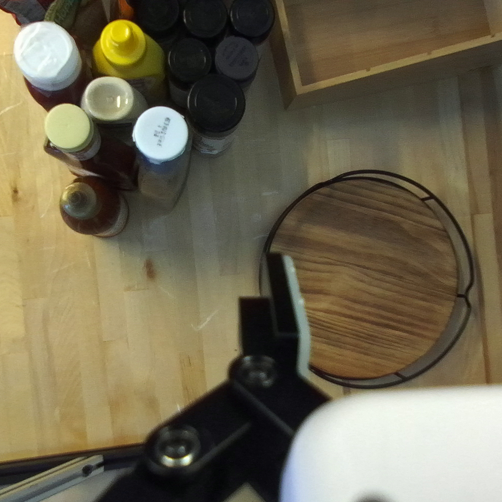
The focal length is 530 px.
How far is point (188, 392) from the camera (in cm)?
61.9
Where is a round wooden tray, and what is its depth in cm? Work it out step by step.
Position in the image: (361, 232)
Endpoints: (341, 179), (414, 375)
Size in the image = √((414 − 341)² + (375 − 179)²) = 209 px
Actual size ≈ 24.5 cm
Distance = focal length × actual size ÷ size in the image = 530 × 24.5 ÷ 209 = 62.1 cm
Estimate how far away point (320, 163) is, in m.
0.630
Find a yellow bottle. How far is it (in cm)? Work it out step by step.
Position in the image: (128, 53)
Endpoints: (99, 38), (164, 77)
Size in the image = √((164 − 99)² + (77 − 38)²) = 76 px
Actual size ≈ 7.1 cm
Distance = focal length × actual size ÷ size in the image = 530 × 7.1 ÷ 76 = 49.5 cm
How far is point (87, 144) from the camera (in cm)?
41.2
